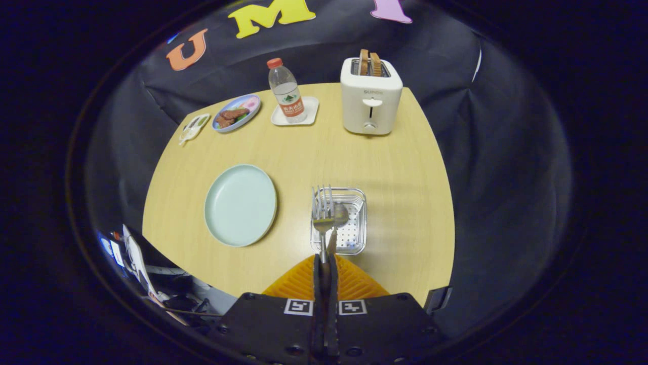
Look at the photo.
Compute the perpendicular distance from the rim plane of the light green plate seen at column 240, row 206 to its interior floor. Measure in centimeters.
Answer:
2.1
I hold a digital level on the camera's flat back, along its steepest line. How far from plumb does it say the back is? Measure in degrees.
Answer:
66
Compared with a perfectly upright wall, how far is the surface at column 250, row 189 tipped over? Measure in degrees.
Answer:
87
